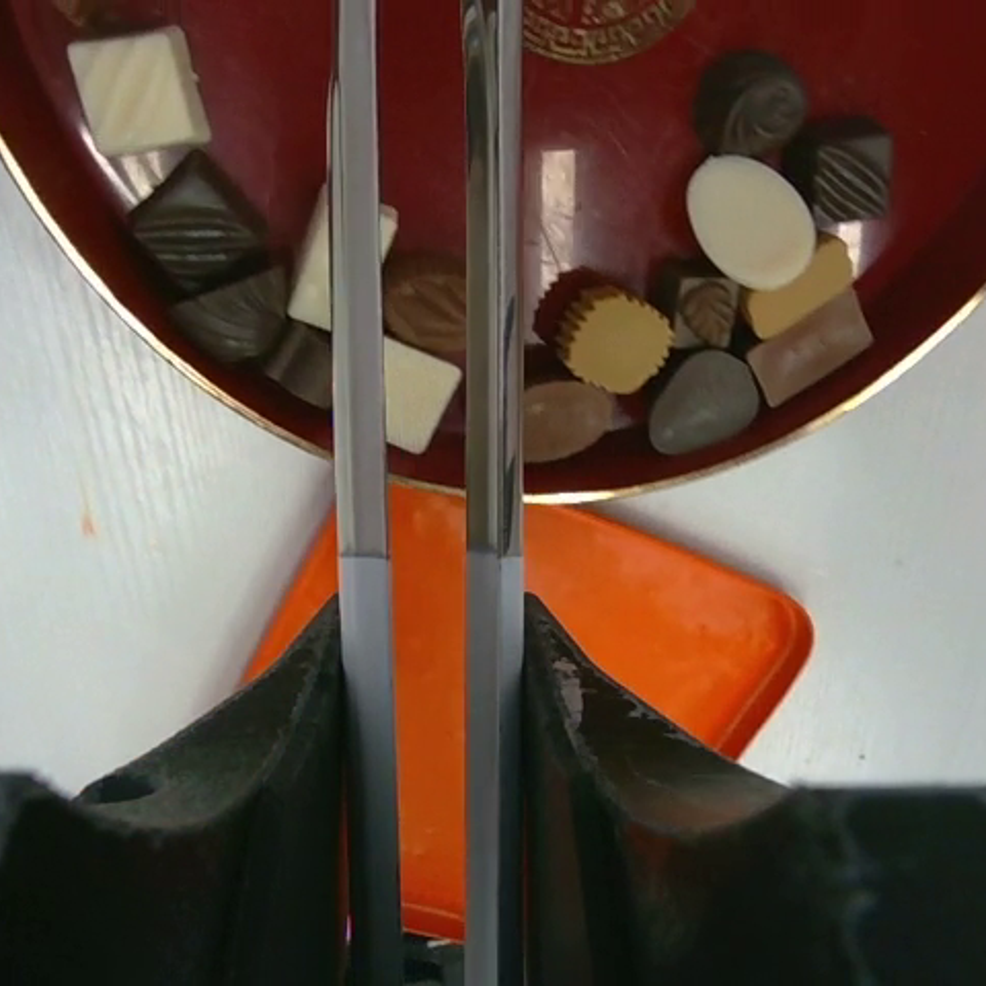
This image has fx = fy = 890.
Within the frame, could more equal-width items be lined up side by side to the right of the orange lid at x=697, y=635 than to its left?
no

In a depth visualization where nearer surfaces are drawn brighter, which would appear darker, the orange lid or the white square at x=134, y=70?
the orange lid

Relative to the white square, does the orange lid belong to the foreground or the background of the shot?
the background

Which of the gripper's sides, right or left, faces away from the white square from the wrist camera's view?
right

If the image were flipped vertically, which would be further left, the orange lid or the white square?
the white square

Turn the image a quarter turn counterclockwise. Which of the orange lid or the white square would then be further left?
the white square

